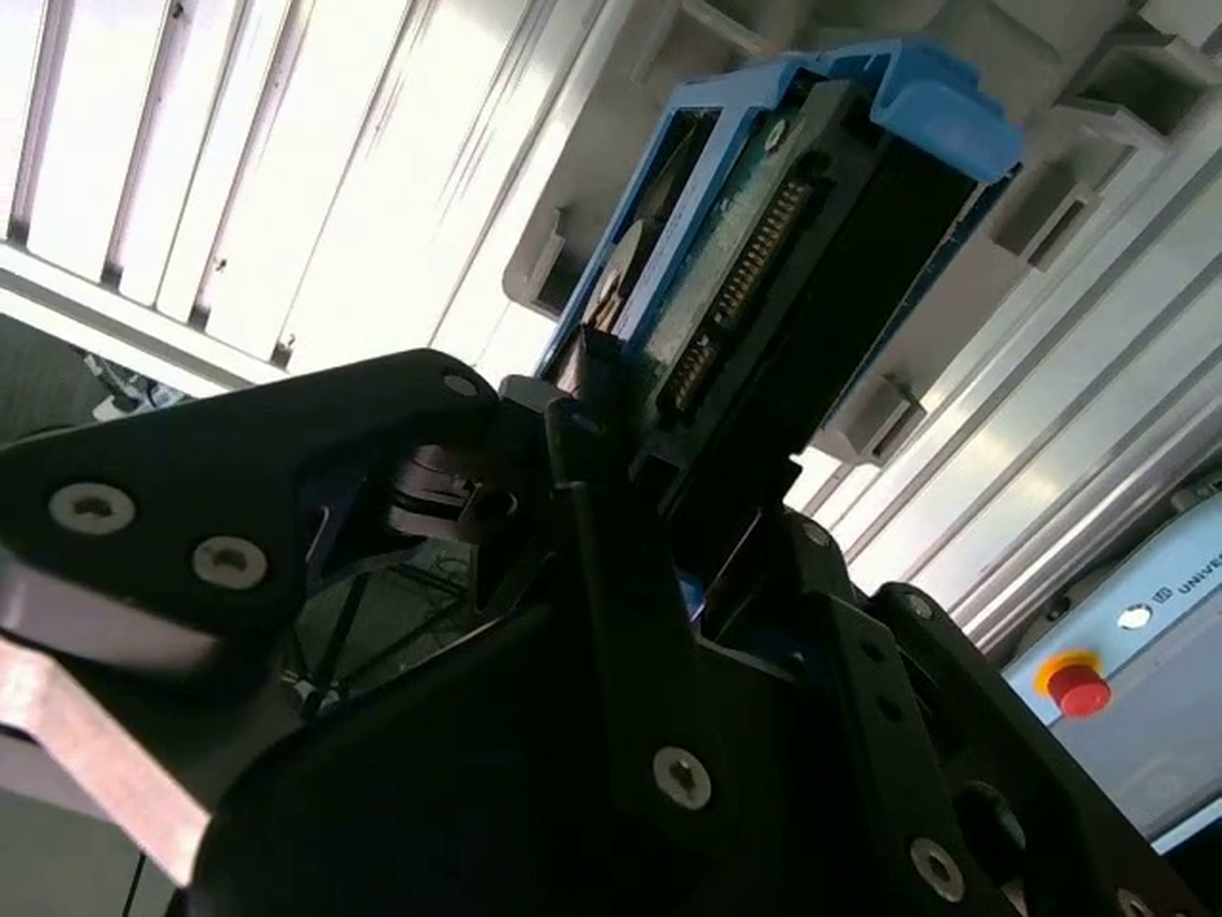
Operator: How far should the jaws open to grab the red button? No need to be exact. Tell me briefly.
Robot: Something like 3 centimeters.
